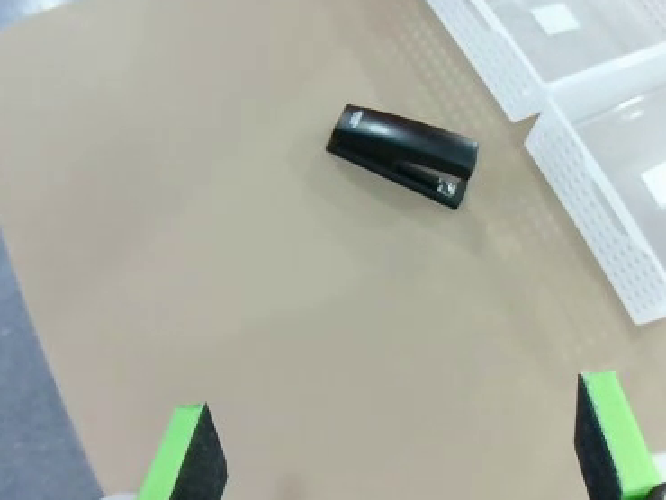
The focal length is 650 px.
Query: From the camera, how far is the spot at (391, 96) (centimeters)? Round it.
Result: 56 centimeters
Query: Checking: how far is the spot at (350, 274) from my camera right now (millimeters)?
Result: 497 millimeters
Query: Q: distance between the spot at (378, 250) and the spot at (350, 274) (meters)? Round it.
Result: 0.03 meters
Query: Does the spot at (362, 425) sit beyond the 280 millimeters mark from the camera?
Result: Yes
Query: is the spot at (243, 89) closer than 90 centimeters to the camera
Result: Yes
